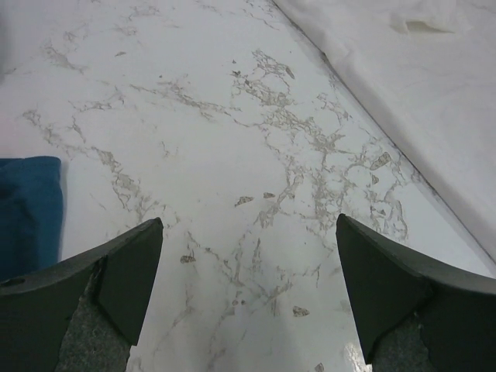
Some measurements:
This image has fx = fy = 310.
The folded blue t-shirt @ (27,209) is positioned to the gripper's left.
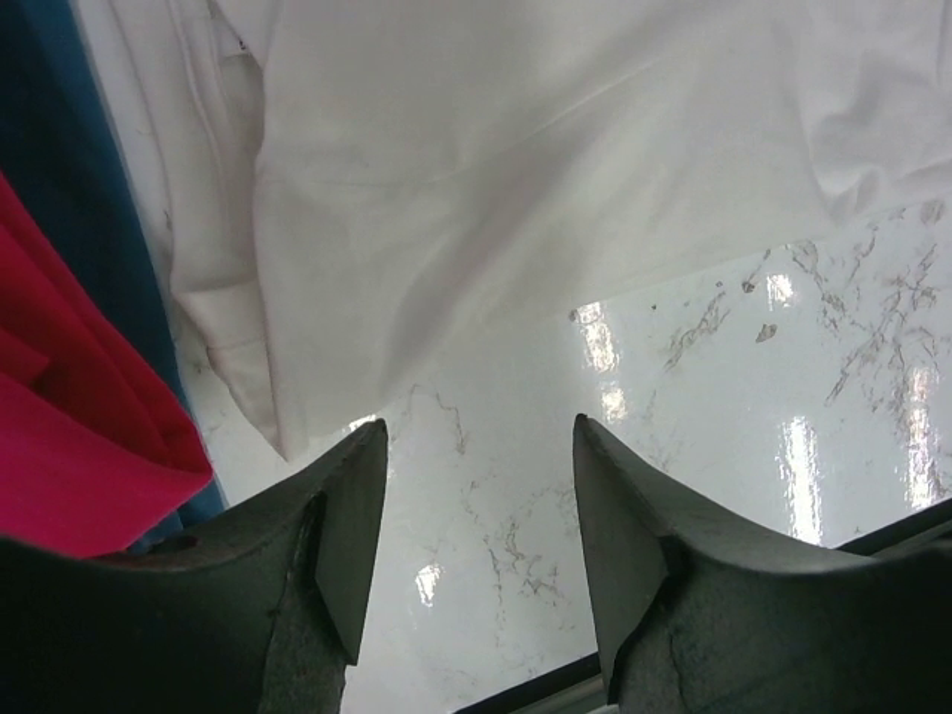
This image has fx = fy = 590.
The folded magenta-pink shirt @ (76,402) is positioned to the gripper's left.
